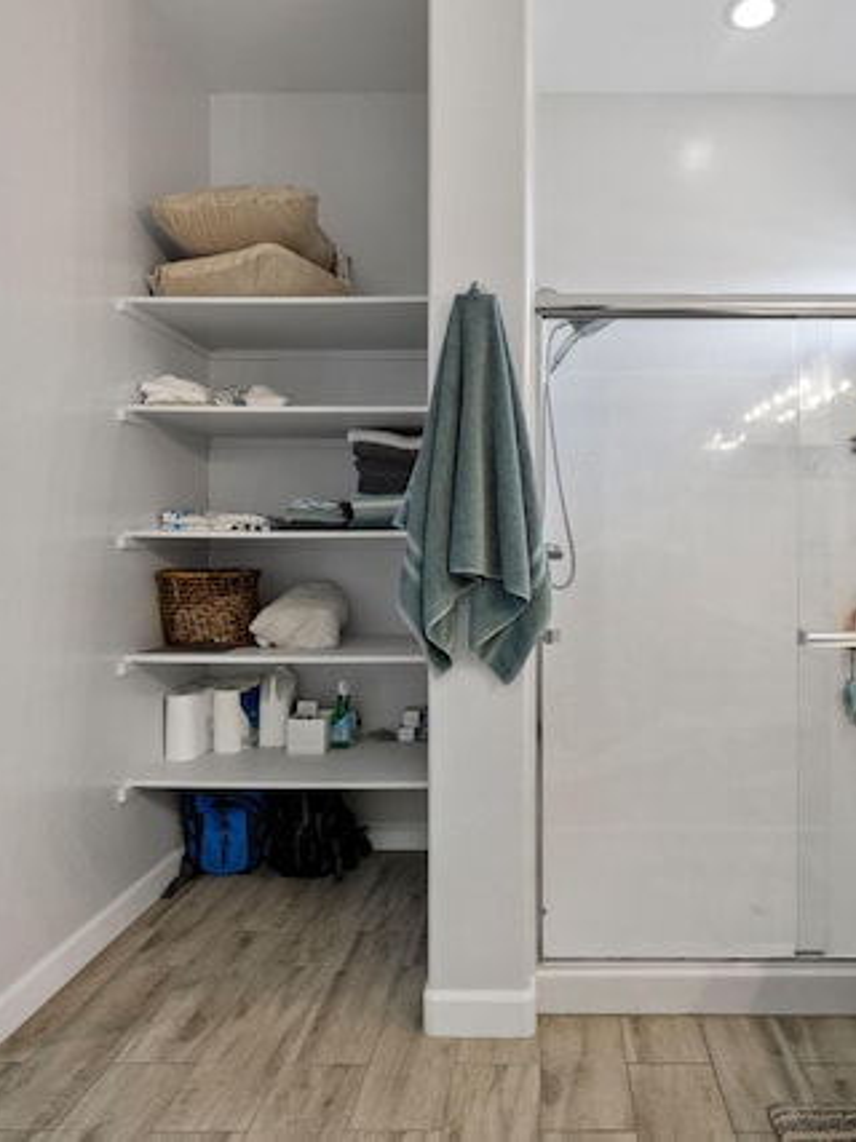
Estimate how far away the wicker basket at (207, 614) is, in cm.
263.1
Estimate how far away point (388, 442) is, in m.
2.56
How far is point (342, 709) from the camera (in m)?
2.78
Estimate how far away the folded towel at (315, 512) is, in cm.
256.6
